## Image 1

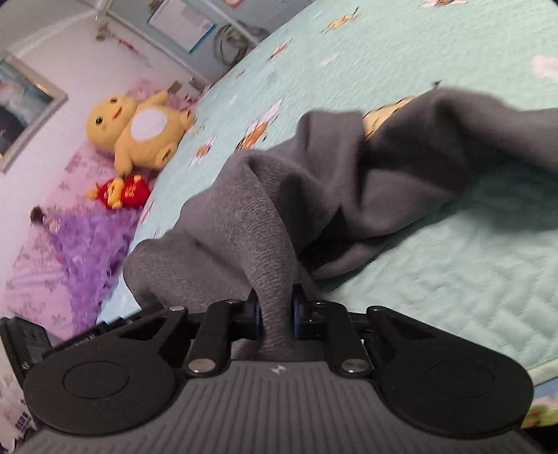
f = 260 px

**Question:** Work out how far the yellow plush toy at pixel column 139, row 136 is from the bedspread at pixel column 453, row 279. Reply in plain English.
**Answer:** 138.7 cm

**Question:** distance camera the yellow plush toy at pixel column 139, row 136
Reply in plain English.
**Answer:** It's 113.3 cm away.

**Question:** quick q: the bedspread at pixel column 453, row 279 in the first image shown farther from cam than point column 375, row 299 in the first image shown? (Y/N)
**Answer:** N

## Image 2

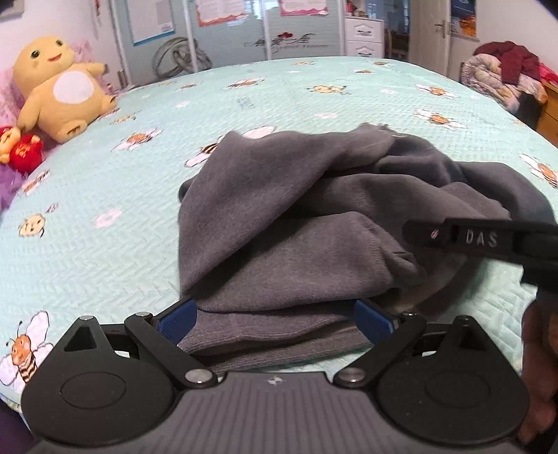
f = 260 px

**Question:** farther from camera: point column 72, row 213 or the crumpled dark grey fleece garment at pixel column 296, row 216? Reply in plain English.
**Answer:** Point column 72, row 213 lies farther out.

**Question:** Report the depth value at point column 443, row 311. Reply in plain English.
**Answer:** Approximately 19.2 cm.

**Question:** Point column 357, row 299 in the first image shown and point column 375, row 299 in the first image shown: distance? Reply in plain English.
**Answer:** Best guess: 1.5 cm.

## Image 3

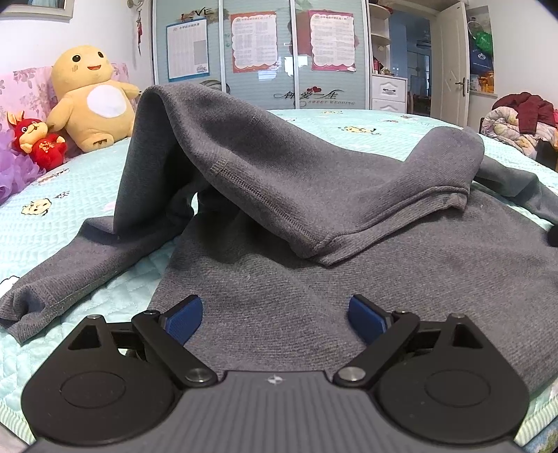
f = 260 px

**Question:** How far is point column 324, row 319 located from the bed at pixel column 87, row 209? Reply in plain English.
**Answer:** Roughly 36.2 cm in a straight line.

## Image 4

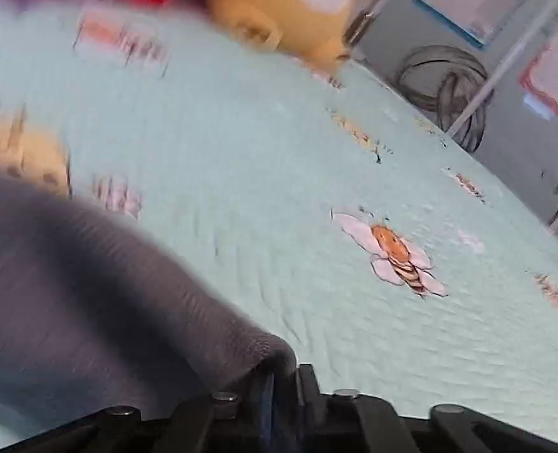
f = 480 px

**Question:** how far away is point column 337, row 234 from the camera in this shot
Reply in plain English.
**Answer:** Roughly 42.6 cm from the viewpoint.

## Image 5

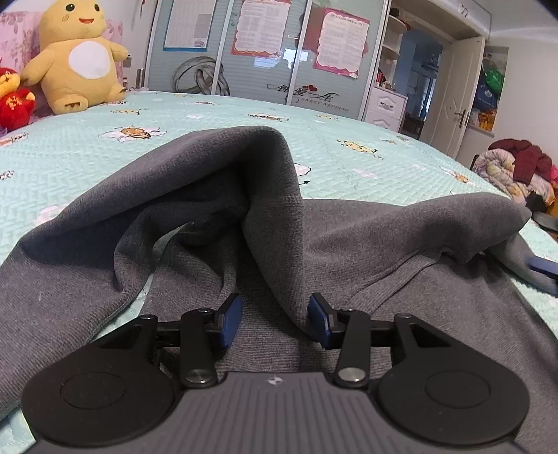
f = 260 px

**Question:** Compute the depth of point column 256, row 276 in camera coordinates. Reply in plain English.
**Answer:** About 15.9 cm.

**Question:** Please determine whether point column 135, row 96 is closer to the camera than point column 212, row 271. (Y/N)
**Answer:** N

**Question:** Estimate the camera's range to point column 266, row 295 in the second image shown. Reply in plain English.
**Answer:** 20.6 cm.

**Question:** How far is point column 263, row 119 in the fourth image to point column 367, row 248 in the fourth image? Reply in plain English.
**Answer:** Estimated: 20.4 cm.

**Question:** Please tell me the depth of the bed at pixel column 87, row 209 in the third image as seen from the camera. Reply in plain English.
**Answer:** I'd say 30.9 cm.

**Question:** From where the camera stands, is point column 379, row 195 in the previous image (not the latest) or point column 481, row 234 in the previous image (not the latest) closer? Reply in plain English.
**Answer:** Going with point column 379, row 195 in the previous image (not the latest).

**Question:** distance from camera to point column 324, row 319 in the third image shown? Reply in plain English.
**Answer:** It's about 12.8 cm away.

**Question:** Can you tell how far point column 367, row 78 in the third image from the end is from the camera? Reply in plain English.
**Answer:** It's about 198.4 cm away.

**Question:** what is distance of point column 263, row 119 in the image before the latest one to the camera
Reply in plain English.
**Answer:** Depth: 54.2 cm.

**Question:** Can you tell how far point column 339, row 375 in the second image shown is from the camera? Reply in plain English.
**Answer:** Its depth is about 6.1 cm.

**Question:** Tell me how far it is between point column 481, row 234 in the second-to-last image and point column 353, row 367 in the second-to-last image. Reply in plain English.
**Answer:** Somewhere around 51.6 cm.

